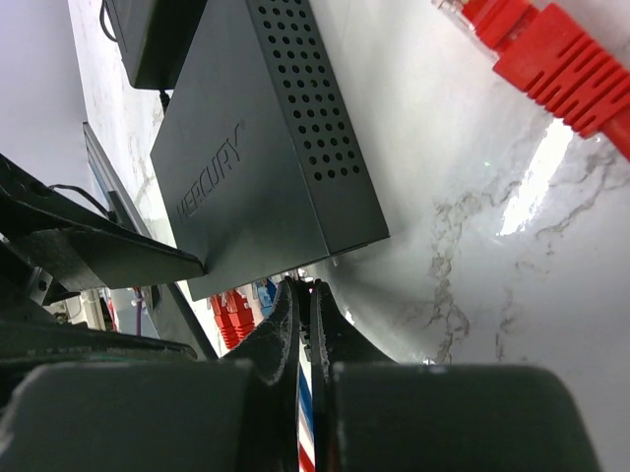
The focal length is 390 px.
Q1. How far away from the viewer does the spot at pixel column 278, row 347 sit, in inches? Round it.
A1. roughly 3 in

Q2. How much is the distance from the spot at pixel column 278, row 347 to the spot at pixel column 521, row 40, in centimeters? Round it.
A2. roughly 8 cm

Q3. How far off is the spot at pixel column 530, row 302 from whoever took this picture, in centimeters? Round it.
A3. roughly 9 cm

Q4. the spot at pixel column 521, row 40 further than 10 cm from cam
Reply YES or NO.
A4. NO

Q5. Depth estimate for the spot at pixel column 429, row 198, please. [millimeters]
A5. roughly 108 mm

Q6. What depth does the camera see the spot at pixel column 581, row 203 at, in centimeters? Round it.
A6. roughly 8 cm

